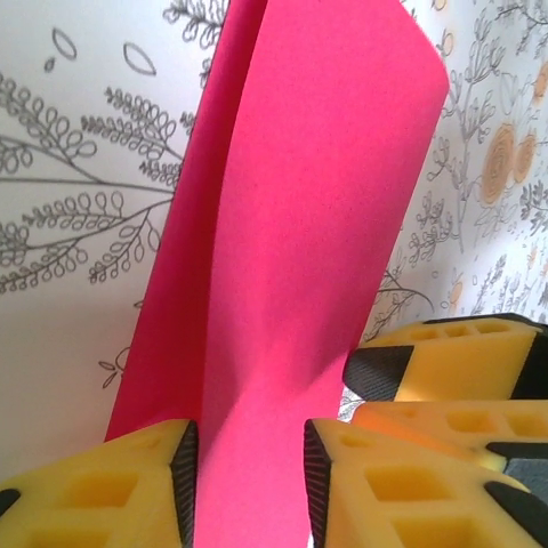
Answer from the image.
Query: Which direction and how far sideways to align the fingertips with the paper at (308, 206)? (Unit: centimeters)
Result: Right 1.5 cm
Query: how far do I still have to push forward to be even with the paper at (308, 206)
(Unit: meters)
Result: Approx. 0.046 m
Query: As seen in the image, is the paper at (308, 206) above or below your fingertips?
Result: Above
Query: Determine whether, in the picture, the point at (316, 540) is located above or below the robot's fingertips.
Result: Below
